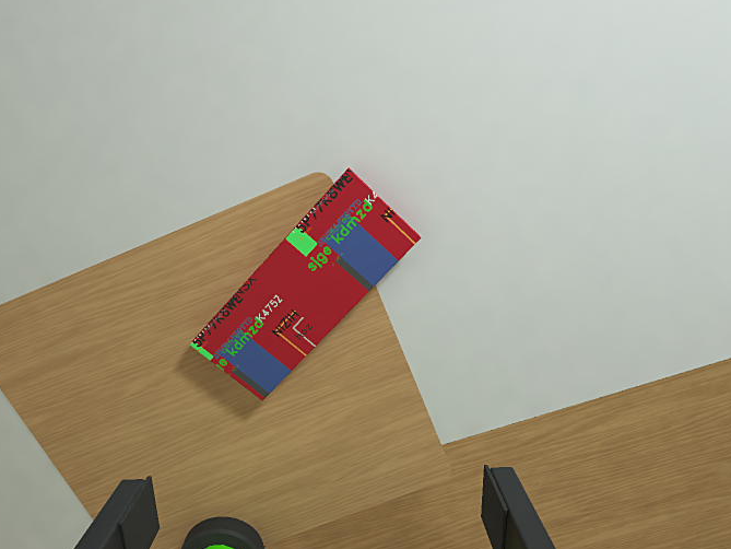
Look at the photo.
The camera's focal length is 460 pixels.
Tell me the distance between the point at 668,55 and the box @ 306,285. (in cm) about 37.2cm
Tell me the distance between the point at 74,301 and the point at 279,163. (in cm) about 23.5cm
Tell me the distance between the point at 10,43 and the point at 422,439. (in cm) about 51.9cm
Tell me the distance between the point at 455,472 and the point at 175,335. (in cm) about 120.7cm
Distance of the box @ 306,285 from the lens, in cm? about 41.6cm
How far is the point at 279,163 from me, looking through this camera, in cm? about 40.9cm
